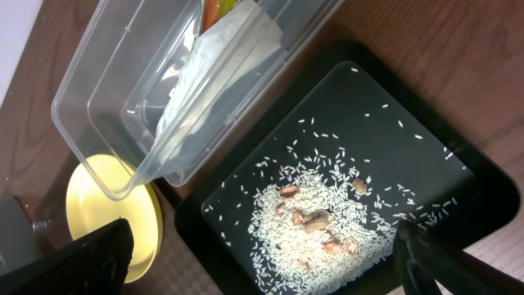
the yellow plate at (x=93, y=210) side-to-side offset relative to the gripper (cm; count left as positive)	26.0
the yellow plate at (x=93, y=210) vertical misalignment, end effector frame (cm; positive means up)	-19.0
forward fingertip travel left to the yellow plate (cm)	25.8
